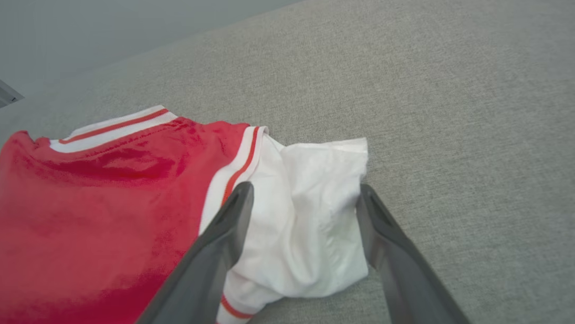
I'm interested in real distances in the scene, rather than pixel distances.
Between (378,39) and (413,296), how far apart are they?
220 mm

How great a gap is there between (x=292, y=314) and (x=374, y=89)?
0.16 metres

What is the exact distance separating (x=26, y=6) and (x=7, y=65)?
0.678 feet

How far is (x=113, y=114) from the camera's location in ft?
0.85

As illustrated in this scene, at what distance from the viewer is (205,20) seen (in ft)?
1.74

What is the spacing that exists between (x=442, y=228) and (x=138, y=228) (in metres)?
0.16

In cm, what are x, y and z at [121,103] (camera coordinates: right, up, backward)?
(-17.3, 6.1, -27.1)

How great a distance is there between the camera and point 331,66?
0.713ft

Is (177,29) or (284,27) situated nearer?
(284,27)

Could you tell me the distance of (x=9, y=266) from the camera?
16.7 centimetres

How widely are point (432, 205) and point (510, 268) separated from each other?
43 millimetres

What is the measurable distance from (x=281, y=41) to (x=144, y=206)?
7.93 inches

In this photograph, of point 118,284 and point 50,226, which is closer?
point 118,284

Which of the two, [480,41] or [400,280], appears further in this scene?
[480,41]

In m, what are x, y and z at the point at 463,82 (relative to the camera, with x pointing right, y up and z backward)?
(0.124, 0.056, -0.177)

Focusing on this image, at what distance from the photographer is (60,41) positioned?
56.0 cm

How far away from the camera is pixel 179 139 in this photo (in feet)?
0.63

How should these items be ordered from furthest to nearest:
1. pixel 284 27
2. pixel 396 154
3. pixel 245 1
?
pixel 245 1 → pixel 284 27 → pixel 396 154

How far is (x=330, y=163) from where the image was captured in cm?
11.6

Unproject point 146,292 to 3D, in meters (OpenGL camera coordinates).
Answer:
(-0.071, -0.066, -0.129)

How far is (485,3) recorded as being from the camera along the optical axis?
22.4cm

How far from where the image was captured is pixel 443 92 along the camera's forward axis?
175mm

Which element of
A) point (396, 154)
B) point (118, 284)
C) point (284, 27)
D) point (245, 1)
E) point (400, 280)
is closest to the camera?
point (400, 280)
